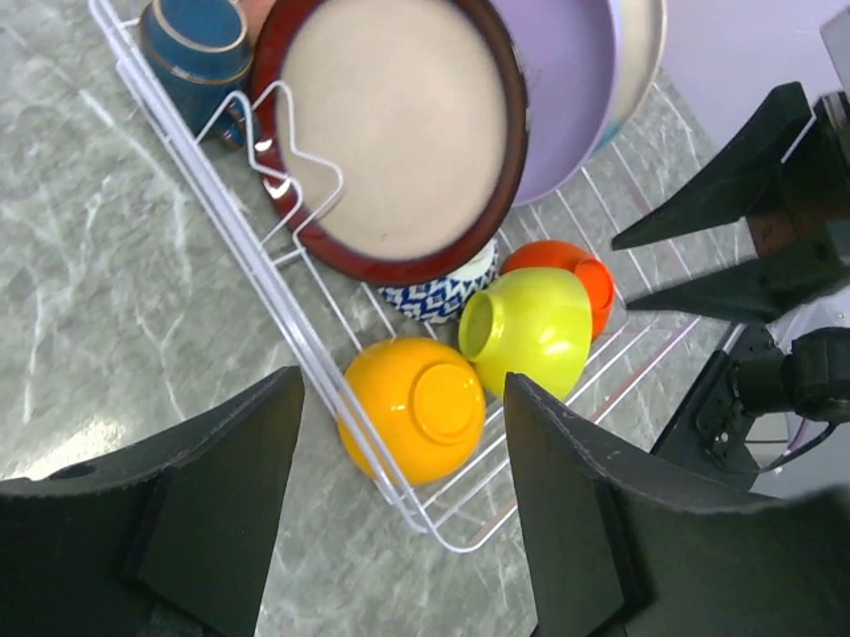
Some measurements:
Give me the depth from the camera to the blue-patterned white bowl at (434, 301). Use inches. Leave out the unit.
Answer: 15.4
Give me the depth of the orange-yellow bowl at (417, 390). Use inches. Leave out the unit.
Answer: 13.2
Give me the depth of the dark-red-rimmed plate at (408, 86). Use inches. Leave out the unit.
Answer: 12.3
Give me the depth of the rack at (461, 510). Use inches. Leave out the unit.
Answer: 16.5
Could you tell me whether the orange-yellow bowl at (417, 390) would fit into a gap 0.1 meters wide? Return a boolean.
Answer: True
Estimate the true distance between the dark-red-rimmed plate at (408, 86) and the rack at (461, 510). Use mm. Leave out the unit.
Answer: 316
